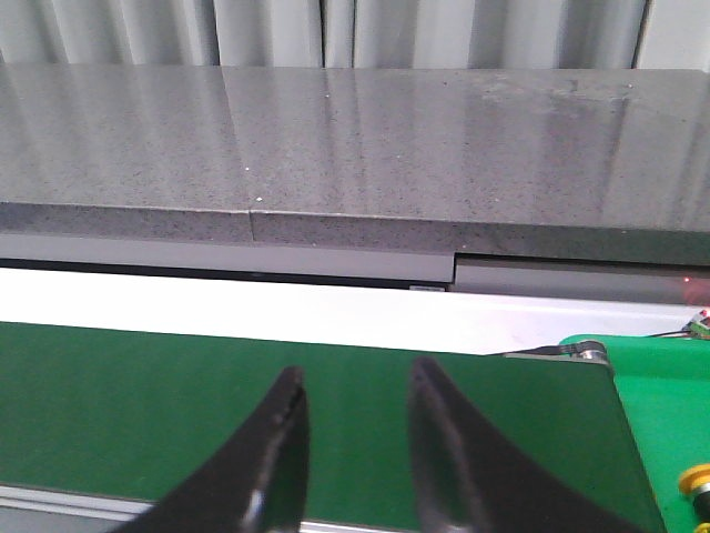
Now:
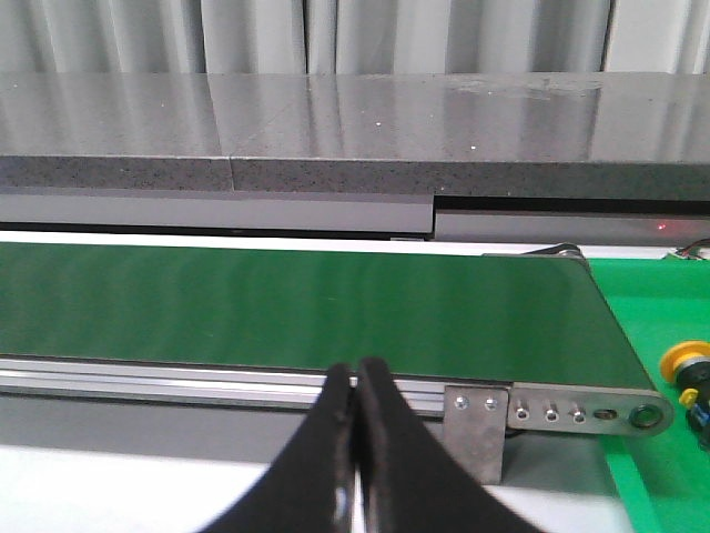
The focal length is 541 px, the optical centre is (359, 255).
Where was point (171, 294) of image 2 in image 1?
[197, 405]
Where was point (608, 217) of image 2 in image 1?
[633, 275]
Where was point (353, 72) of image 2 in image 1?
[371, 66]
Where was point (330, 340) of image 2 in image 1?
[353, 478]
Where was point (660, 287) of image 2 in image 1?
[682, 370]
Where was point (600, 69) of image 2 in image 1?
[633, 61]
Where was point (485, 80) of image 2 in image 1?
[510, 81]
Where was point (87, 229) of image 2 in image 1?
[108, 268]
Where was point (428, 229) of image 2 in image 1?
[449, 279]
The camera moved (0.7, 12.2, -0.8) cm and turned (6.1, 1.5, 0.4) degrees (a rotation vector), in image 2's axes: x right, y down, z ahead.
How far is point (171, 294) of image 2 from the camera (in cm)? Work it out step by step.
Match in image 1: (197, 405)
Lens distortion: small
Corrected for the turn = (197, 405) rotated by (-6.1, -1.5, -0.4) degrees = (176, 472)
Shift in y = 472 - 294 = 178 px
Pixels from centre = 472 - 255 = 217 px
Depth = (focal length · move down - pixels from centre · move ahead) / shift = (541 · 12.2 - 217 · (-0.8)) / 178 = (6600.2 - (-173.6)) / 178 = 6773.8 / 178 = 38.1 cm
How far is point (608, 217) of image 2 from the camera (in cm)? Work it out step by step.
Match in image 1: (633, 275)
Lens distortion: small
Corrected for the turn = (633, 275) rotated by (-6.1, -1.5, -0.4) degrees = (618, 331)
Shift in y = 331 - 217 = 114 px
Pixels from centre = 331 - 255 = 76 px
Depth = (focal length · move down - pixels from centre · move ahead) / shift = (541 · 12.2 - 76 · (-0.8)) / 114 = (6600.2 - (-60.8)) / 114 = 6661 / 114 = 58.4 cm
